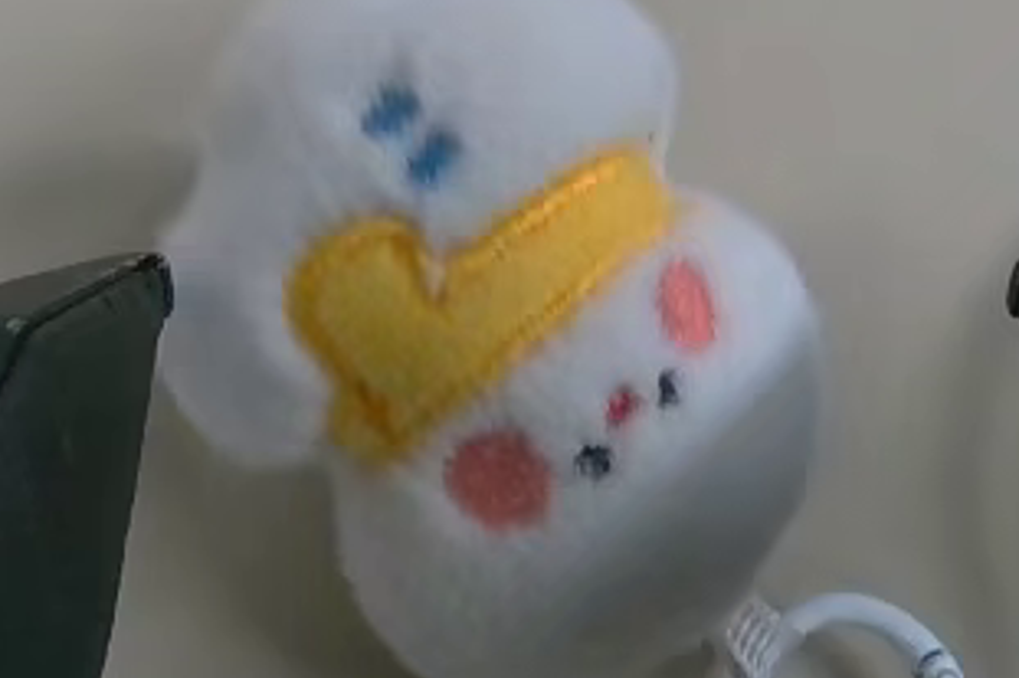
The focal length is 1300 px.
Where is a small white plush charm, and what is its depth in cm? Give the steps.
Pixel: (493, 332)
Endpoints: (244, 459), (700, 193)
Span in the image = sqrt((700 - 244)**2 + (459 - 193)**2) = 528 px
True span ~ 4.7 cm
Depth = focal length * true span / span in the image = 1300 * 4.7 / 528 = 11.6 cm
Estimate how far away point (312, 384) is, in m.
0.11
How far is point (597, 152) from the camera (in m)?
0.11
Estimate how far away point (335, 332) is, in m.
0.11
